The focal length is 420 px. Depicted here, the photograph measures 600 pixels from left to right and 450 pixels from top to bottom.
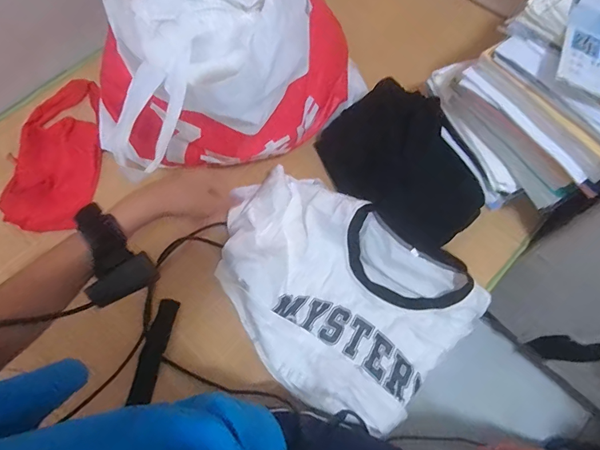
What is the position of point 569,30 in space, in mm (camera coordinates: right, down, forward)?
(329, -237, 498)

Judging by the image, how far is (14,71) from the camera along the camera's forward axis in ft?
2.170

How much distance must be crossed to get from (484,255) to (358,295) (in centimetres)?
20.9

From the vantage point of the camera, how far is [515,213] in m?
0.666

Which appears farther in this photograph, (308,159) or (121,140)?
(308,159)

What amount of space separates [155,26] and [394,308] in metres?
0.526

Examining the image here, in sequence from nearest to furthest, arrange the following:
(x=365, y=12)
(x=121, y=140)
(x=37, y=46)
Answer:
(x=121, y=140) → (x=37, y=46) → (x=365, y=12)

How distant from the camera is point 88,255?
43.3 cm

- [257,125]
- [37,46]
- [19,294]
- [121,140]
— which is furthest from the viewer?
[37,46]

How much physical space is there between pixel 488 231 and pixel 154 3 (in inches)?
23.75

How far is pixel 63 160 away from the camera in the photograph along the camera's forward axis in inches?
26.22

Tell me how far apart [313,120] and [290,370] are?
368 mm

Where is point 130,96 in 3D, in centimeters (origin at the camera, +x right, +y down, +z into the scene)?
(-17.7, -13.5, 43.3)

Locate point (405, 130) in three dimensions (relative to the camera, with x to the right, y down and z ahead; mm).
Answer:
(159, -142, 619)

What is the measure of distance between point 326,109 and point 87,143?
39.4 cm

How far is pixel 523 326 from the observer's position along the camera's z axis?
2.761 feet

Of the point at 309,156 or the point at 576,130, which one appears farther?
the point at 309,156

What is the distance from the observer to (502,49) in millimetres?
534

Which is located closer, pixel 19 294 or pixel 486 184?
pixel 19 294

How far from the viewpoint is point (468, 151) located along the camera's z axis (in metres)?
0.628

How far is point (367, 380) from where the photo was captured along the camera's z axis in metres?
0.577

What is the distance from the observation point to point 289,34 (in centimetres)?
48.2

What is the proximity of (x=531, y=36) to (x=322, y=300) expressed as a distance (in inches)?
17.67
